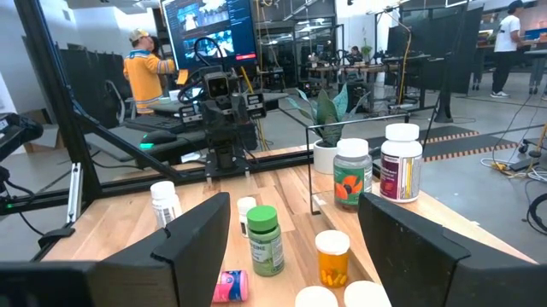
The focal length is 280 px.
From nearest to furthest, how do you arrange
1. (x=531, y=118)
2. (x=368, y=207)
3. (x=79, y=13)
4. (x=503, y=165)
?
(x=368, y=207) < (x=503, y=165) < (x=531, y=118) < (x=79, y=13)

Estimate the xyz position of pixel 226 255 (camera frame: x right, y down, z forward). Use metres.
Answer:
(-0.075, 0.168, 0.464)

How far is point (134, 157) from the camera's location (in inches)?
28.50

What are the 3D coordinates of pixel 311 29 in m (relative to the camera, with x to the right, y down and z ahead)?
(0.676, -2.150, 4.703)

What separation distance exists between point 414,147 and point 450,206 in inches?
72.93

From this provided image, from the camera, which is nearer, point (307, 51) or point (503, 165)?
point (503, 165)

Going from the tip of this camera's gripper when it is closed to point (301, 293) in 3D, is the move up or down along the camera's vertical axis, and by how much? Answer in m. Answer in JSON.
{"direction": "down", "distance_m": 0.117}

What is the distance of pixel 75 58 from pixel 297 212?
13.907 feet

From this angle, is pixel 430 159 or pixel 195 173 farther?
pixel 430 159

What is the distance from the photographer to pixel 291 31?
4.713m

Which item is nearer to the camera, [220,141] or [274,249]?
[274,249]

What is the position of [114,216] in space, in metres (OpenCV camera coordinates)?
(-0.360, 0.140, 0.632)

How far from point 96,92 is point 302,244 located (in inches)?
167.25

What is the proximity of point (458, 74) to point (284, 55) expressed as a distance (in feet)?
8.592

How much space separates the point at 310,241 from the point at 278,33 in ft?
15.716

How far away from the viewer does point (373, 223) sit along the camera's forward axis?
0.094 m

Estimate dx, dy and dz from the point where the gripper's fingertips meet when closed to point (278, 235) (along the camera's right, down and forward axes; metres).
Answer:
(-0.001, 0.098, 0.290)

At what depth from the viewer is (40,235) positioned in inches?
23.48

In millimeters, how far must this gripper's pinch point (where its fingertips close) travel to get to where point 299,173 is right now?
656

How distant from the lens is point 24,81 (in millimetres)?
3800

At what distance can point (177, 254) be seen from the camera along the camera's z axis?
0.198ft

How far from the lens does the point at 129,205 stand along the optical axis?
0.682m

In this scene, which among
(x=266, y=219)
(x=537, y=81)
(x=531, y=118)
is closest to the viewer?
(x=266, y=219)

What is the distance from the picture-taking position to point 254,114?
617mm

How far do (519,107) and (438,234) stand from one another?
17.387 ft

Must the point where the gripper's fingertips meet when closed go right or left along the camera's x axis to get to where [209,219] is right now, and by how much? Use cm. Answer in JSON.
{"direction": "left", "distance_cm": 2.8}

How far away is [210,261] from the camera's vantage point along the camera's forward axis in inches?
3.20
